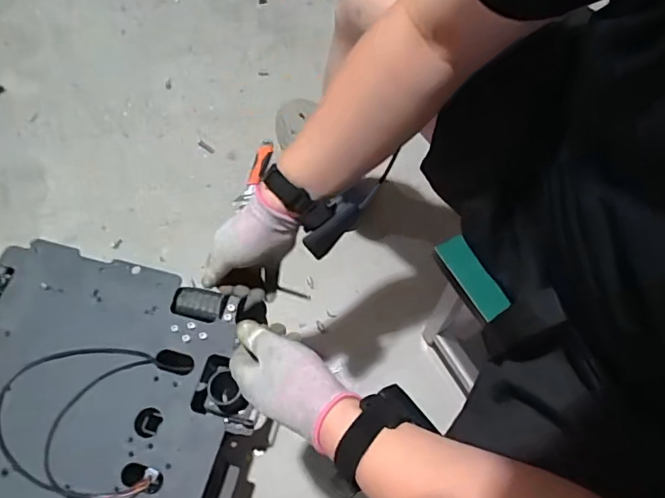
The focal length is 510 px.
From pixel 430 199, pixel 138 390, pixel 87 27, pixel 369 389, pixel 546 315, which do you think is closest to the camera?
pixel 546 315

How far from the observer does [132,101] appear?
113.8cm

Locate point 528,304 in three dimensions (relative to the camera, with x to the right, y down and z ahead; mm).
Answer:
(172, 48, 448)

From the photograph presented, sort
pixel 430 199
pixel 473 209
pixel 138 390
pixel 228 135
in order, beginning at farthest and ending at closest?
pixel 228 135 → pixel 430 199 → pixel 138 390 → pixel 473 209

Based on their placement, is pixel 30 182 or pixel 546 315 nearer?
pixel 546 315

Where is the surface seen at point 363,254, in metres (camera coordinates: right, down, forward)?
(0.059, 0.011, 0.988)

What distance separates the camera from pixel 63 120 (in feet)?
3.749

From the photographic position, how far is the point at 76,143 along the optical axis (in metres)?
1.115

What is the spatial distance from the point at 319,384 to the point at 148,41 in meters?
1.079

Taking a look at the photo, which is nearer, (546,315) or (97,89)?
(546,315)

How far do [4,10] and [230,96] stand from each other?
2.119 feet

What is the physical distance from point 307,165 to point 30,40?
1.080 meters

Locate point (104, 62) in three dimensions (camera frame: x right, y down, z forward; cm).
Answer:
(-52.4, -43.0, 118.1)

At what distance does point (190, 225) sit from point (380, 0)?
2.016 ft

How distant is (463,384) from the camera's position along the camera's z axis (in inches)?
33.50

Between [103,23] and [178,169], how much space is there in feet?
1.541

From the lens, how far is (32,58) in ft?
3.941

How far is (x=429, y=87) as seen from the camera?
1.549 feet

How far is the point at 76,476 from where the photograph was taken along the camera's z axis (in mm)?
679

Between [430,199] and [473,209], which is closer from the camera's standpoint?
[473,209]

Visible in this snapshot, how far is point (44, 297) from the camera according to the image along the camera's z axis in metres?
0.790

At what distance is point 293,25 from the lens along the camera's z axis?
1.226 meters

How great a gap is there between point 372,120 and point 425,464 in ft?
1.001
